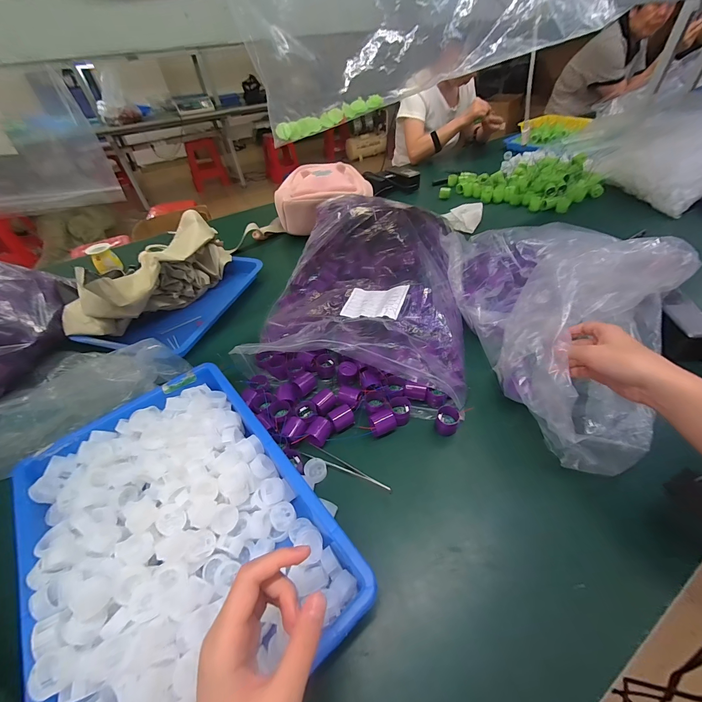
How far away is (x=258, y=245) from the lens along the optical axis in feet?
2.856

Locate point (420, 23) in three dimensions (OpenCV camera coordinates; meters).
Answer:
(0.061, -0.290, 0.279)

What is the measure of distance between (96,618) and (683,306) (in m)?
0.818

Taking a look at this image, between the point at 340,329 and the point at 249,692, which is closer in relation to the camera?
the point at 249,692

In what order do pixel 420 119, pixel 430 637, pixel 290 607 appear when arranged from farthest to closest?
pixel 420 119 > pixel 430 637 > pixel 290 607

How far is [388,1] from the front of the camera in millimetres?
272

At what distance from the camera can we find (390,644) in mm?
283

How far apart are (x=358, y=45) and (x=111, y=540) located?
1.719 feet

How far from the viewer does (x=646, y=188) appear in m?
0.833

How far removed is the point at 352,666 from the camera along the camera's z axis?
27.3cm

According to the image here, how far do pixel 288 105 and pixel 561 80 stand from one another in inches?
88.32

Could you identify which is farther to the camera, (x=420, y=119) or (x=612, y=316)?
(x=420, y=119)

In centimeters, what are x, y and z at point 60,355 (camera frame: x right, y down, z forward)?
(-51.7, 0.8, 56.1)

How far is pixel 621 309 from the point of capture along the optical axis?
427 millimetres

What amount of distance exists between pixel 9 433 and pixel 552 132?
173.8 centimetres

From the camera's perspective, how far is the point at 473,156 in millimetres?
1434

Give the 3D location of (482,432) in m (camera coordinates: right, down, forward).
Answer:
(0.180, 0.111, 0.431)

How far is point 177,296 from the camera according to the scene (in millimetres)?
649

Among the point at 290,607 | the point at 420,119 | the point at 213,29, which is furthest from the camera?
the point at 420,119

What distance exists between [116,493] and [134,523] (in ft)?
0.218

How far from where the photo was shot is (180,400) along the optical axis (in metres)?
0.420

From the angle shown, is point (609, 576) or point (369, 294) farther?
point (369, 294)

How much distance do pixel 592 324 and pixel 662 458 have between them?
0.167 m
